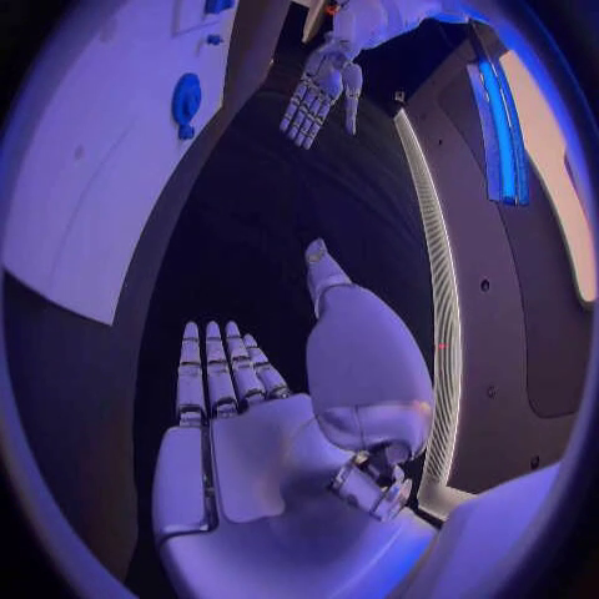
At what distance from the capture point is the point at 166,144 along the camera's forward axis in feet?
0.49

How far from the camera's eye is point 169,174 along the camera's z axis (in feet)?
0.60
